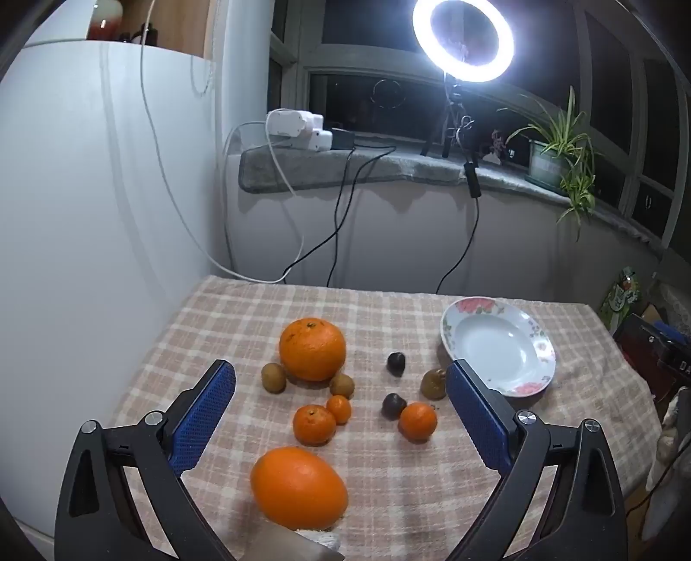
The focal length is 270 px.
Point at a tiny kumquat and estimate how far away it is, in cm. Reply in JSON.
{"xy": [339, 408], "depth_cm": 23.8}
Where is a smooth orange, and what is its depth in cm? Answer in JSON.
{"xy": [298, 487], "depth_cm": 13.7}
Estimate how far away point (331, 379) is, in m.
0.29
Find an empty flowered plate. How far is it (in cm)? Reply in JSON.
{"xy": [496, 345], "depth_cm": 32.2}
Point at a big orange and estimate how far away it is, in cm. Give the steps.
Pixel: (312, 348)
Endpoints: (278, 349), (346, 349)
Apparent size = 346 - 278 = 68 px
Physical size ≈ 7.1 cm
Distance from the camera = focal length · physical size / apparent size = 270 · 7.1 / 68 = 28.2 cm
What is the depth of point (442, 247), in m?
0.54
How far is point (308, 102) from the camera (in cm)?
98.9
